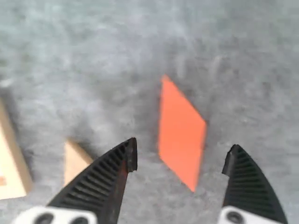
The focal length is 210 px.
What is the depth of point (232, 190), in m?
0.089
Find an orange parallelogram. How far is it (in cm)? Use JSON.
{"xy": [181, 133], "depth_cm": 13.6}
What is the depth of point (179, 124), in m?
0.134
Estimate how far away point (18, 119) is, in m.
0.133
